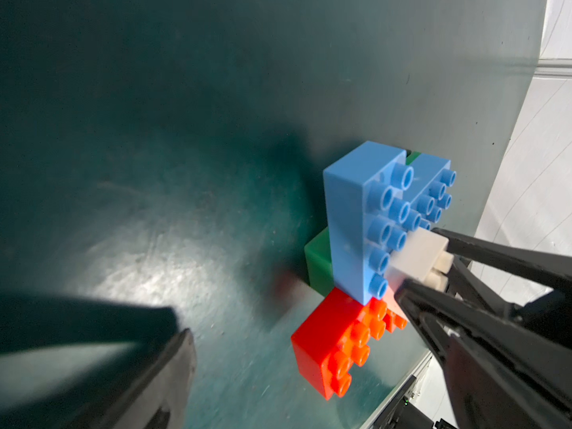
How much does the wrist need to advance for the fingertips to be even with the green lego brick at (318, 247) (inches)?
roughly 2 inches

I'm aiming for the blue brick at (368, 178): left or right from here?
right

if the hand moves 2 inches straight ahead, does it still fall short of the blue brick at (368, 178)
no

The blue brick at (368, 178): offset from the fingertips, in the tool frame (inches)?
right: 1 inch; up: 2 inches; forward: 1 inch

